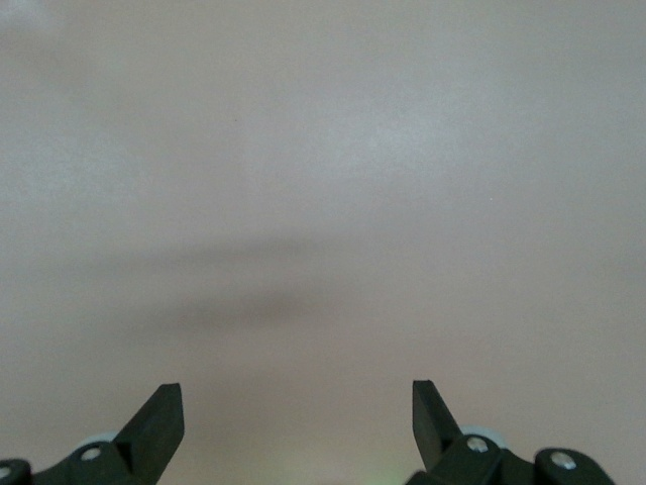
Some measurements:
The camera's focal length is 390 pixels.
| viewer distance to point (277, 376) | 66.6 centimeters |
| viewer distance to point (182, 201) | 62.1 centimeters |
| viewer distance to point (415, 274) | 63.6 centimeters |
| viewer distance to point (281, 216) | 62.3 centimeters |
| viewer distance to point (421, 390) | 14.4 centimeters |
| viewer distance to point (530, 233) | 62.4 centimeters |
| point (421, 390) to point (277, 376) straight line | 56.2 centimeters |
